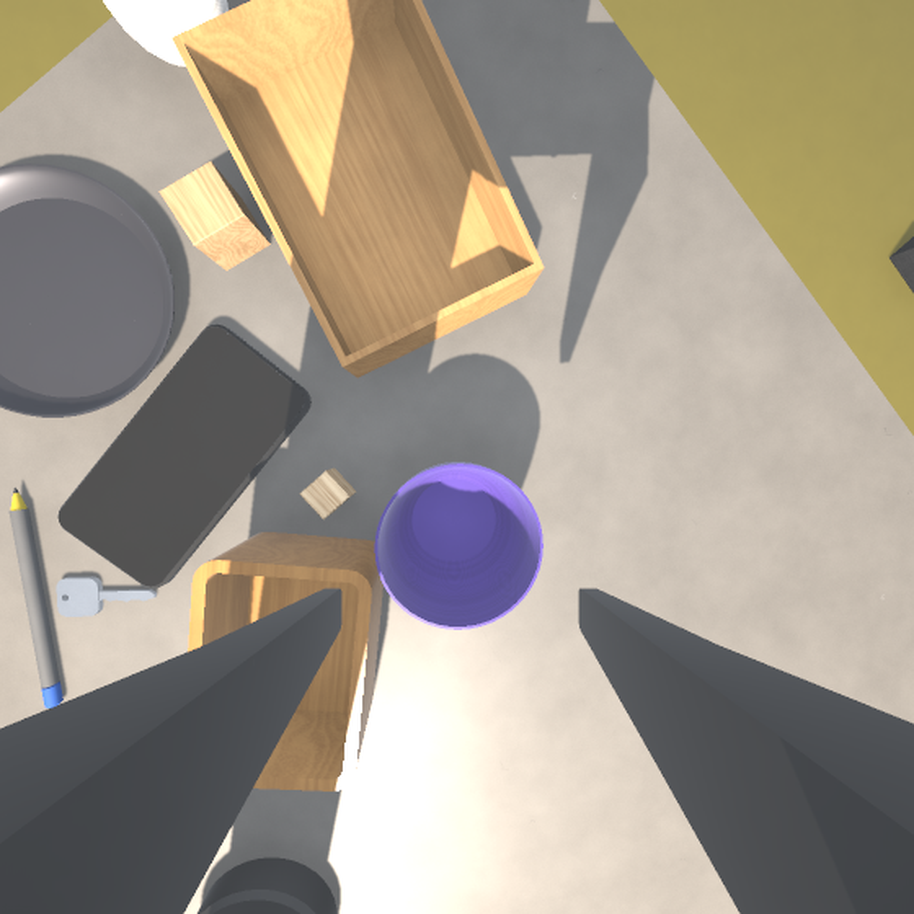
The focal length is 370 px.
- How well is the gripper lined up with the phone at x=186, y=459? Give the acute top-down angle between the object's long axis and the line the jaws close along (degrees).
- 50°
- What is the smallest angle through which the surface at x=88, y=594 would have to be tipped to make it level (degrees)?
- 1°
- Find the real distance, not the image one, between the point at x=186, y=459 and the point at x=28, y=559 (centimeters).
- 11.0cm
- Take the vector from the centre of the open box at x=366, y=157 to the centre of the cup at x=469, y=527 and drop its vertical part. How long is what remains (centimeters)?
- 19.8cm
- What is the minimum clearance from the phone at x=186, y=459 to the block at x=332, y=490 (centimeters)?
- 3.0cm
